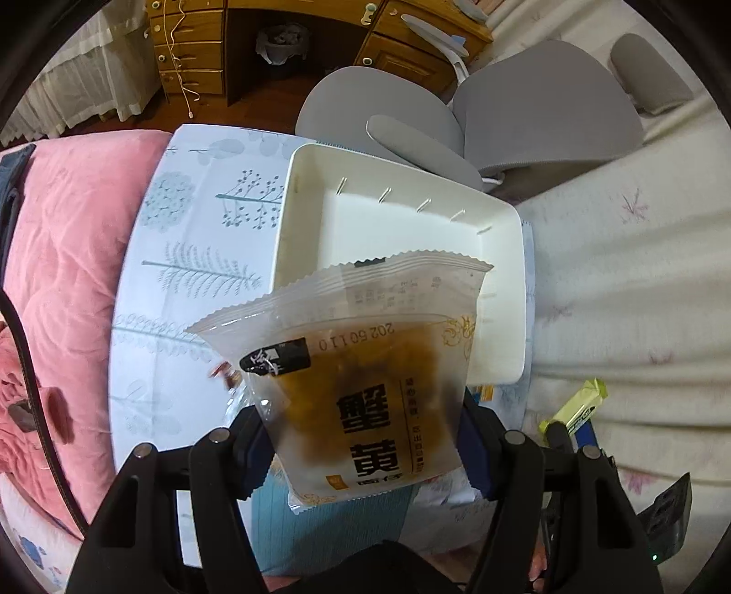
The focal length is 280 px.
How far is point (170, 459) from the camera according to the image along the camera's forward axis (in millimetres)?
66

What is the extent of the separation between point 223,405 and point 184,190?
0.28m

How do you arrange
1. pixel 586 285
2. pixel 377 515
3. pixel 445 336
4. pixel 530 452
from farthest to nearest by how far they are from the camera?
pixel 586 285, pixel 377 515, pixel 445 336, pixel 530 452

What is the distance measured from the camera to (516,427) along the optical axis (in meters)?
0.43

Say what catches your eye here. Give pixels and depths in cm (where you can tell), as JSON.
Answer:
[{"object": "clear pack", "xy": [361, 366]}, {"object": "patterned cloth", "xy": [183, 256], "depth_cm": 28.6}, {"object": "grey chair", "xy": [503, 114], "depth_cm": 47.7}]

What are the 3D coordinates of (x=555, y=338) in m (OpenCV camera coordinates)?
(0.339, 0.051, 0.414)

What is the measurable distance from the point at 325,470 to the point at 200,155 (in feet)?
1.31

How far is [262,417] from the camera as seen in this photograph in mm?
95

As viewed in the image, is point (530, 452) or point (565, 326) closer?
point (530, 452)

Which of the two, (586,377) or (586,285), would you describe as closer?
(586,377)

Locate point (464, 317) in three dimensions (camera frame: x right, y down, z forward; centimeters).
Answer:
(3.5, 0.3, 9.4)

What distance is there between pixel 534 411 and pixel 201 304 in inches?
21.84

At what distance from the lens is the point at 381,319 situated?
0.09 m

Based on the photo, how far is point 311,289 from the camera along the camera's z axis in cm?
8.5

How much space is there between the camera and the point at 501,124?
482 mm

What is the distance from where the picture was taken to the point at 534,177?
48.0cm

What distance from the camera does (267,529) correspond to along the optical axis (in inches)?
11.20

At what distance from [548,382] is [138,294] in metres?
0.64
